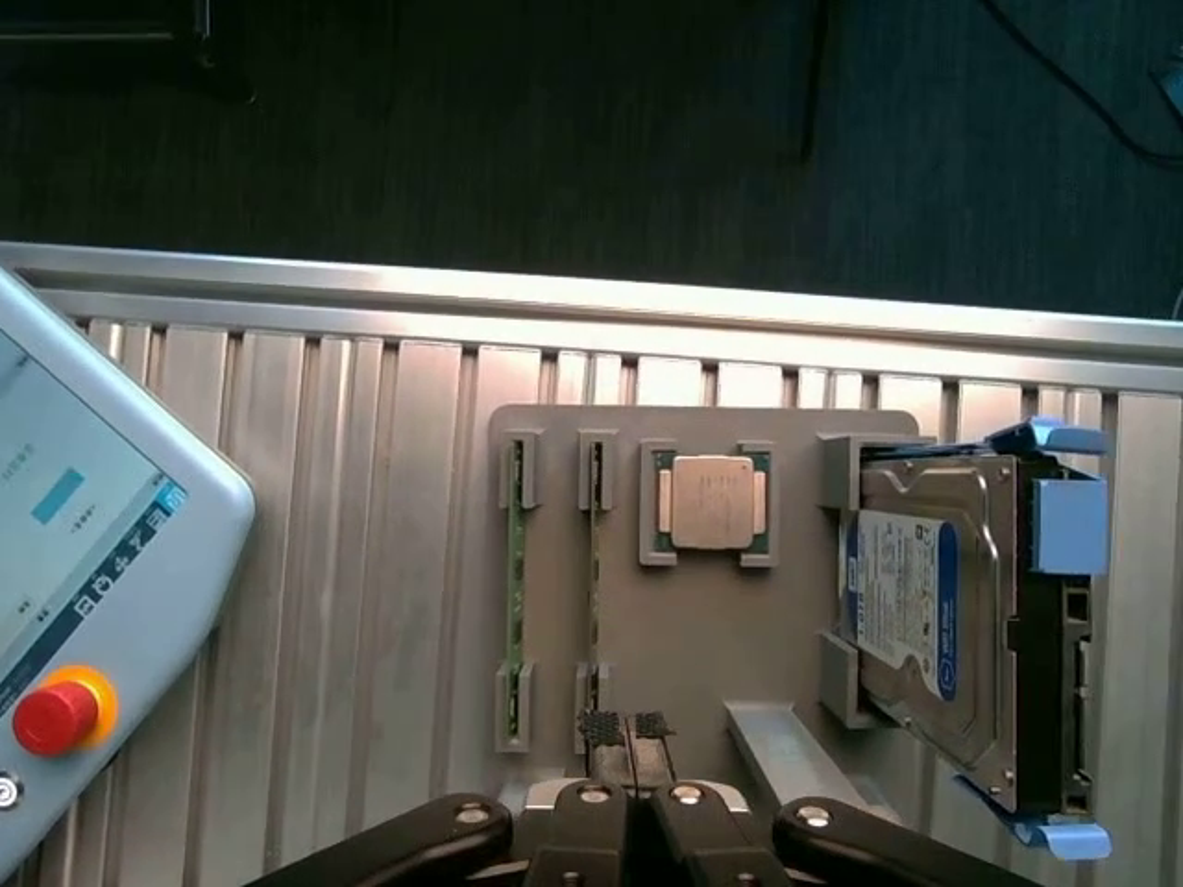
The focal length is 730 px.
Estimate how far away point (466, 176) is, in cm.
122.6
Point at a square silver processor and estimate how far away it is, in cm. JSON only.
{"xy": [712, 488], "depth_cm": 33.8}
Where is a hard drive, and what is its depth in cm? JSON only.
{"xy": [971, 636], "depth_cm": 22.3}
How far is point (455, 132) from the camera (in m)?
1.230
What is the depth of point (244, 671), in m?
0.360
